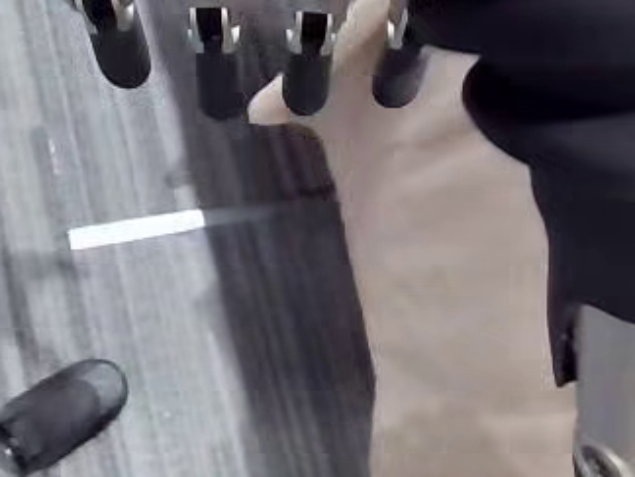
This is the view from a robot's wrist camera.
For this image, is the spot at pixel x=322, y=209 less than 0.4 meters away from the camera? No.
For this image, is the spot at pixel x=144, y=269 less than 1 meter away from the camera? Yes.
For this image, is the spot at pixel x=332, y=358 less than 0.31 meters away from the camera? No.
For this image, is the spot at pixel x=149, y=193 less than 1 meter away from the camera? Yes.
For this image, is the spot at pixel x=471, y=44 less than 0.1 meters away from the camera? Yes.
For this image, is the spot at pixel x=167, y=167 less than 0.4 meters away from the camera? No.
